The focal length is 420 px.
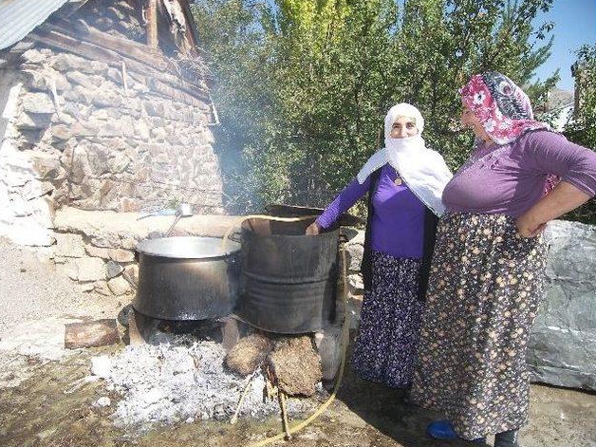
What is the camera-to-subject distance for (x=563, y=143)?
6.35 feet

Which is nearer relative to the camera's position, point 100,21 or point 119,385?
point 119,385

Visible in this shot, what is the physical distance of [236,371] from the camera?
311 centimetres

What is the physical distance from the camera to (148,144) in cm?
660

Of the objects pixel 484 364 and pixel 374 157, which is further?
pixel 374 157

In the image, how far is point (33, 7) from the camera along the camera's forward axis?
5.01m

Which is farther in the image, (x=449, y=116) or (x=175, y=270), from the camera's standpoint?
(x=449, y=116)

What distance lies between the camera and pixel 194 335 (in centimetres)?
345

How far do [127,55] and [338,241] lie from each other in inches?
187

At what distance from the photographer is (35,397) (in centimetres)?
293

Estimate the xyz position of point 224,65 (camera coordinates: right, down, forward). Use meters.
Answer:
(-1.58, -3.39, 9.06)

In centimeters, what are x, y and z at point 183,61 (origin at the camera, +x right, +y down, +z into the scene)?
(-218, -310, 803)

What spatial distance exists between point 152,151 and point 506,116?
5708 mm

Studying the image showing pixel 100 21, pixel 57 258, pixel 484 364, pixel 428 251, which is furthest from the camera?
pixel 100 21

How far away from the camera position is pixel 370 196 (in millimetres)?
2899

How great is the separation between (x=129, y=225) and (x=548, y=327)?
391cm

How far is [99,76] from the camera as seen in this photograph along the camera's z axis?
18.1 ft

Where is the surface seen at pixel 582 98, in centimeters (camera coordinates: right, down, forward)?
(440, -194, 653)

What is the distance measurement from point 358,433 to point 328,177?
5.37 m

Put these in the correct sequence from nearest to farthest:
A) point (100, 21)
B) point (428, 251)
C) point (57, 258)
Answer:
point (428, 251) → point (57, 258) → point (100, 21)

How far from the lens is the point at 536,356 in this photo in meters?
3.29

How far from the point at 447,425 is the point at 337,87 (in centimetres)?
530

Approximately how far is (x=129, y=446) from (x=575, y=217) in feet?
21.9
